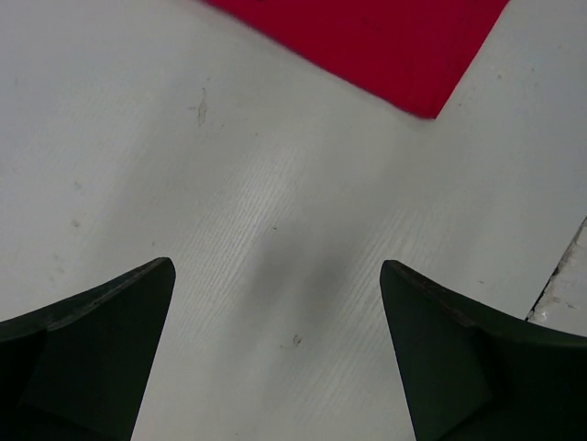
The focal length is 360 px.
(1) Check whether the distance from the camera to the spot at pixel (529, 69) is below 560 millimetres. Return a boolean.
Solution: True
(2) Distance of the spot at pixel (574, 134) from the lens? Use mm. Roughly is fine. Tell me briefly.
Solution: The depth is 258 millimetres.
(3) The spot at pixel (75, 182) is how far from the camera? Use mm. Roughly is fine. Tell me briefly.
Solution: Roughly 271 millimetres from the viewpoint.
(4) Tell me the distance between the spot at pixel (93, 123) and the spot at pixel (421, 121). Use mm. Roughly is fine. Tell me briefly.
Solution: Close to 247 millimetres.
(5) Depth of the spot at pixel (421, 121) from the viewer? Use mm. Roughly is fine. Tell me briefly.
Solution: 262 millimetres, roughly.
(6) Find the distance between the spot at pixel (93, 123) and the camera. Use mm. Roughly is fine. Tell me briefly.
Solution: I'd say 270 millimetres.
